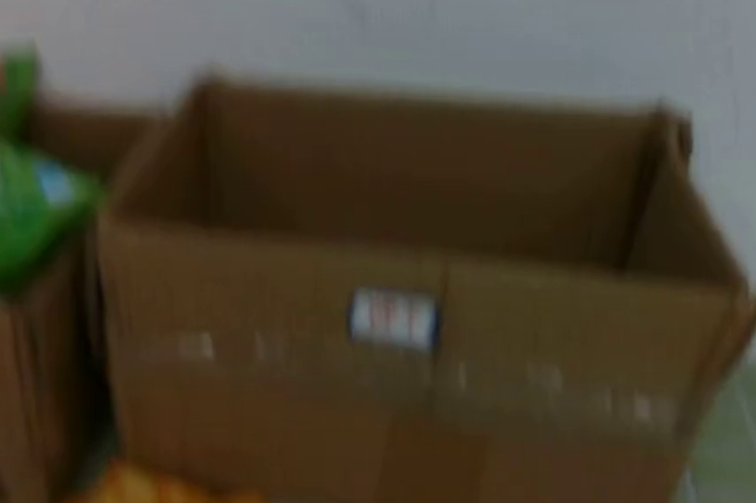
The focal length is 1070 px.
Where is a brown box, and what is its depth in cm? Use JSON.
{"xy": [285, 162], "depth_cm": 63.8}
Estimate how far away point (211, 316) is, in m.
0.477
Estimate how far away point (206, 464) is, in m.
0.544
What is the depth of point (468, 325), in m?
0.474
